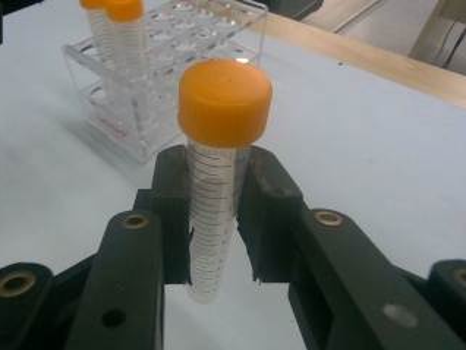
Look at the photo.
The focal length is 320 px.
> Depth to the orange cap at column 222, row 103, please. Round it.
roughly 6 cm
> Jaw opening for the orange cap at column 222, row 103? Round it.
roughly 2 cm
